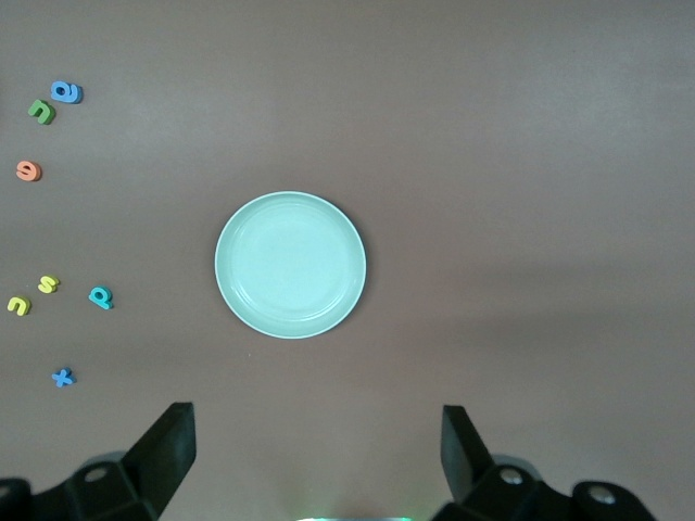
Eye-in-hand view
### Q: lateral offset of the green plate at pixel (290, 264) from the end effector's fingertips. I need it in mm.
left 67

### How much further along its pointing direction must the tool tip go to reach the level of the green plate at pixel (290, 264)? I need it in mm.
415

